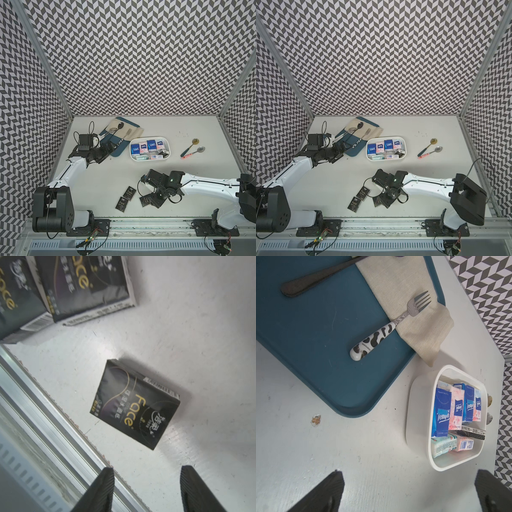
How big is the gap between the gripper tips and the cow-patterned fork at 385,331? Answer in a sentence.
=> I estimate 17.5 centimeters.
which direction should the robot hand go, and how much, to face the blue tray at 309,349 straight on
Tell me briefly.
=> About 10.0 centimeters left and 5.5 centimeters up.
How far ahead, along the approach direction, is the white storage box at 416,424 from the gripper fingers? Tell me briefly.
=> 12.6 centimeters ahead.
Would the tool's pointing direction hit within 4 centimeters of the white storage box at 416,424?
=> No.
